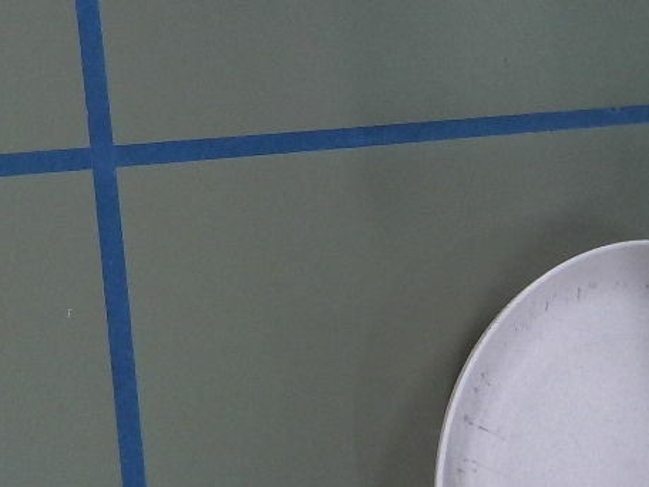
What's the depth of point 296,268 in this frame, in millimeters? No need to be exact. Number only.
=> 314
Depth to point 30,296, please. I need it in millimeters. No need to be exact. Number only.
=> 287
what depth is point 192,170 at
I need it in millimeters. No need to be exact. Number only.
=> 304
